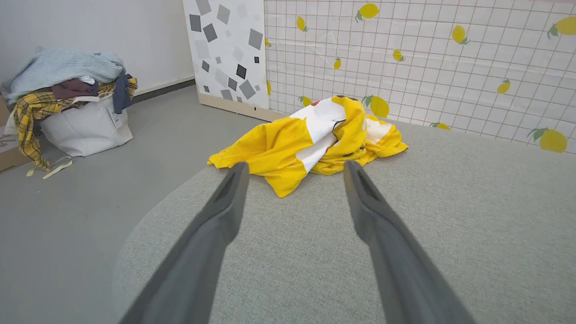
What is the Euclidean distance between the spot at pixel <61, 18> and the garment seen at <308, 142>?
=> Around 1.534 metres
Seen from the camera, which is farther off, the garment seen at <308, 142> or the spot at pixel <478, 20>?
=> The spot at pixel <478, 20>
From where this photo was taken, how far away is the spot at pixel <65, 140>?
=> Around 0.993 metres
